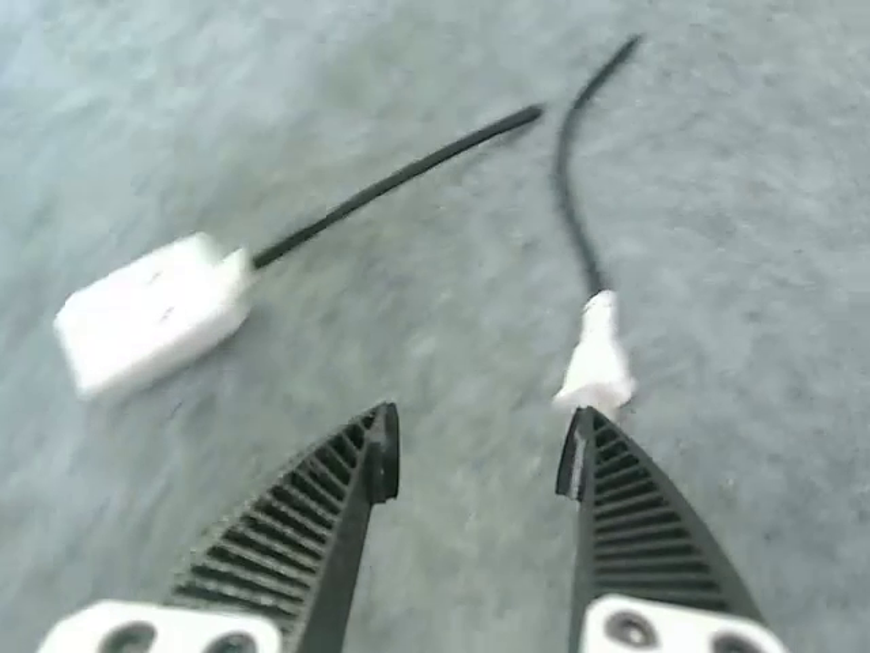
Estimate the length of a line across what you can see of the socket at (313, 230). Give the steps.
Physical size ≈ 19.7 cm
Opposite edges: (66, 362), (541, 110)
Size in the image = √((541 - 66)² + (362 - 110)²) = 538 px
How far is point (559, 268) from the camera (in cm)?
22.7
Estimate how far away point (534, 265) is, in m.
0.23
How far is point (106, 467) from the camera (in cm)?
19.8
